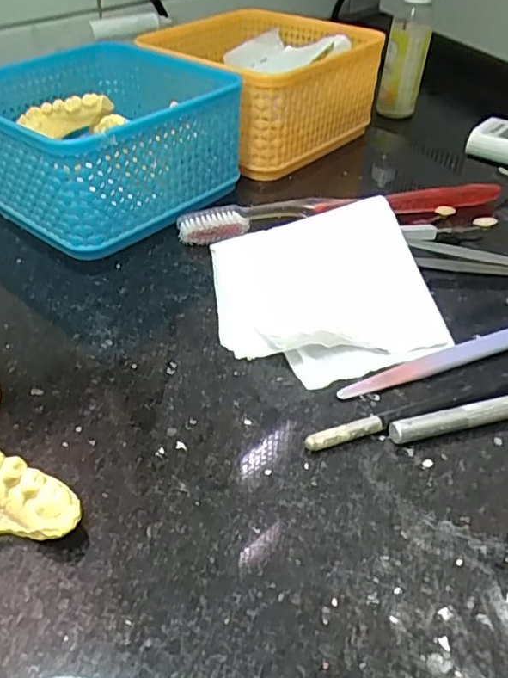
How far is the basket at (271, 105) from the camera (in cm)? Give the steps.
Opposite edges: (136, 43), (385, 43)
Real span ≈ 17.6 cm
Apparent span = 385 - 136 = 249 px
Focal length ≈ 560 px
Distance = focal length * real span / apparent span = 560 * 17.6 / 249 = 39.6 cm
